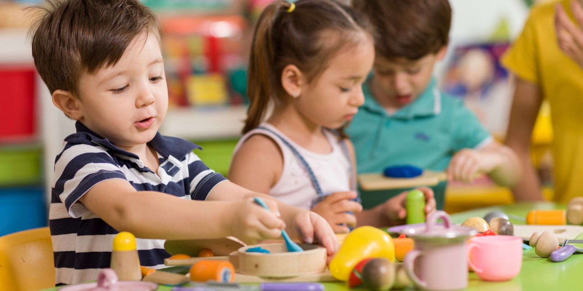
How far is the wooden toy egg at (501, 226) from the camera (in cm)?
171.7
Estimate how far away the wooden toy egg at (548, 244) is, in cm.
164.7
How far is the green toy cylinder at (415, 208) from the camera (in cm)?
195.8
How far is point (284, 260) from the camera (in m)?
1.544
